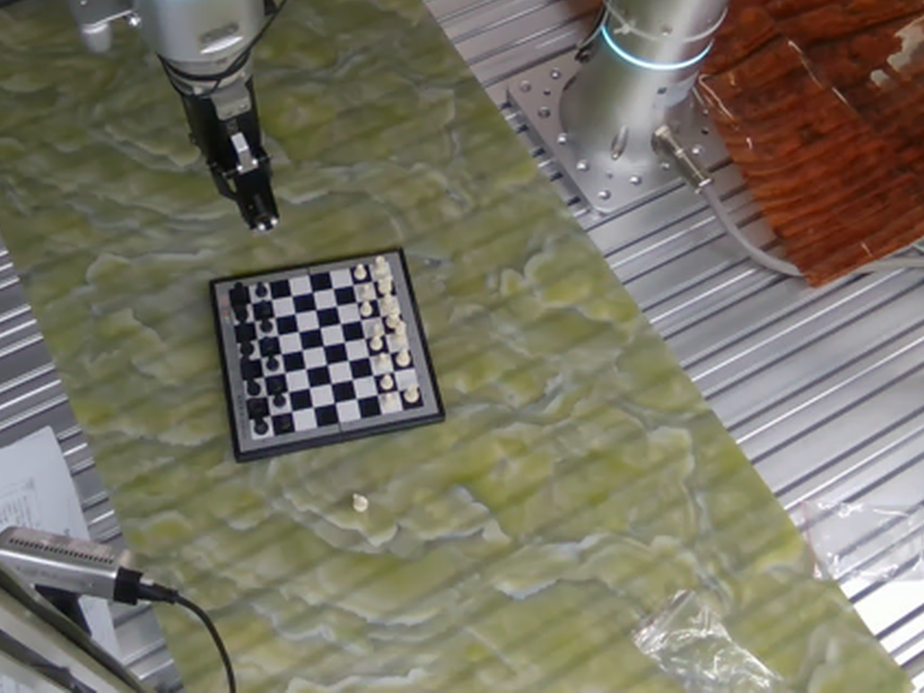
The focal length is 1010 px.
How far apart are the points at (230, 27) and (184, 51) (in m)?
0.04
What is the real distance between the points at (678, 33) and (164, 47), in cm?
55.4
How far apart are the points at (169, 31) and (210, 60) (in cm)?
3.9
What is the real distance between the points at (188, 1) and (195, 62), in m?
0.06
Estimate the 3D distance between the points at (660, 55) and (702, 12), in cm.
6.8
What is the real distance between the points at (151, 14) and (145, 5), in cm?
0.7
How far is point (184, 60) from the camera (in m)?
0.74
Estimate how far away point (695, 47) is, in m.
1.06
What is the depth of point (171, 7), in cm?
69.7
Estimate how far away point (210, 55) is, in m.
0.73
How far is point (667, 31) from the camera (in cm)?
103.4
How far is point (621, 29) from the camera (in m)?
1.07
